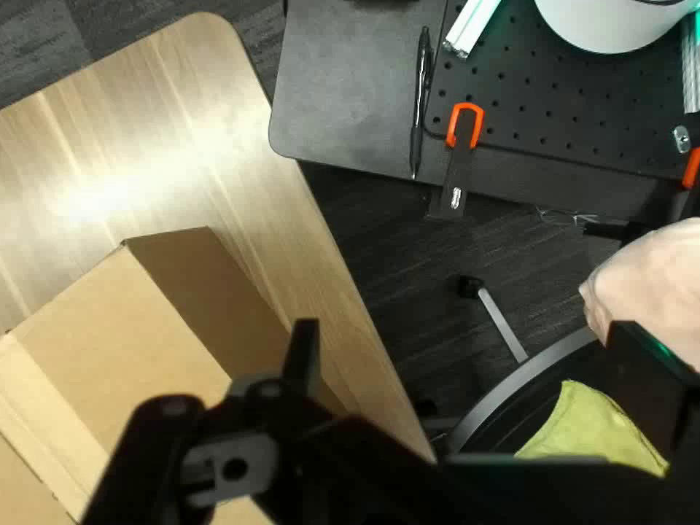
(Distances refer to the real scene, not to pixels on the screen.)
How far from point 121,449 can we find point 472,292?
54.91 inches

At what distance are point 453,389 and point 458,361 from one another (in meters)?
0.086

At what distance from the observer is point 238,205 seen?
2.470 feet

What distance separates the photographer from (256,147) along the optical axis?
743 millimetres

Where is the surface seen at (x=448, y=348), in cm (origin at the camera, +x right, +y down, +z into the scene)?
(29.5, 25.8, 158.5)

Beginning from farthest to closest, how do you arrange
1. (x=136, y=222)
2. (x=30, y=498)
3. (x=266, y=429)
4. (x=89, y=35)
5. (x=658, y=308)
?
1. (x=89, y=35)
2. (x=136, y=222)
3. (x=30, y=498)
4. (x=658, y=308)
5. (x=266, y=429)

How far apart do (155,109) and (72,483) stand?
480mm

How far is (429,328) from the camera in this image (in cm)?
158.0

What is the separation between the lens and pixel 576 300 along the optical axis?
1.563 metres

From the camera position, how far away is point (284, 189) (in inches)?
29.41

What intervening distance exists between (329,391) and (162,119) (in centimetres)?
44.4

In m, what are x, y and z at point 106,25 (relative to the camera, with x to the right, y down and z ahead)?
(-0.664, -0.647, 1.484)

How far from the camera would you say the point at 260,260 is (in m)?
0.759

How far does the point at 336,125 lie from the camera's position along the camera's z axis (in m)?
0.526

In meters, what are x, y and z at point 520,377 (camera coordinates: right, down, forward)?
(0.332, 0.223, 1.029)

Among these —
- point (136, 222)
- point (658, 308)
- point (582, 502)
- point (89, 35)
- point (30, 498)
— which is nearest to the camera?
point (582, 502)

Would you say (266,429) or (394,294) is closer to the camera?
(266,429)

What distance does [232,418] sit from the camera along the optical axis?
4.49 inches

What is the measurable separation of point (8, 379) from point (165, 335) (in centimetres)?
15.9

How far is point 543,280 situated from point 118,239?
120.2 centimetres

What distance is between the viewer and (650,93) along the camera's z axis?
1.637 feet

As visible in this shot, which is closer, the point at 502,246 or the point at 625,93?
the point at 625,93

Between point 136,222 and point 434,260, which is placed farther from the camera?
point 434,260
